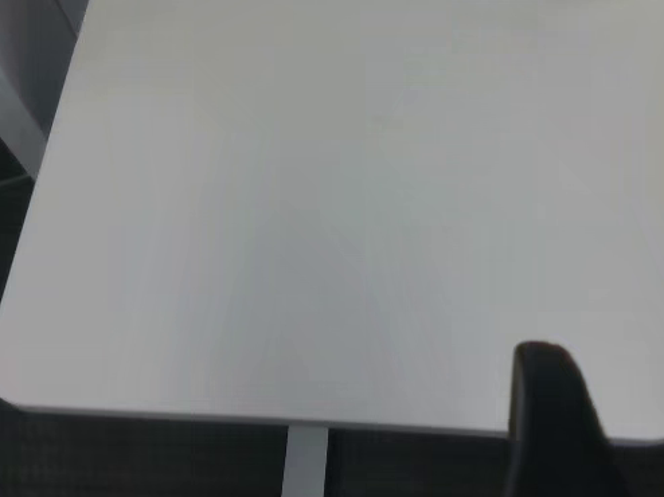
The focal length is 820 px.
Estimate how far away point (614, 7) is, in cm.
63.2
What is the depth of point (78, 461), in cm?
136.1
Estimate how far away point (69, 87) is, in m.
0.607
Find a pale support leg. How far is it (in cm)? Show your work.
Location: (301, 489)
Edge pixels: (283, 475), (324, 478)
Apparent span = √((324 - 283)² + (478 - 475)²) = 41 px
Actual span ≈ 6.5 cm
Depth = focal length · actual span / apparent span = 820 · 6.5 / 41 = 130.0 cm
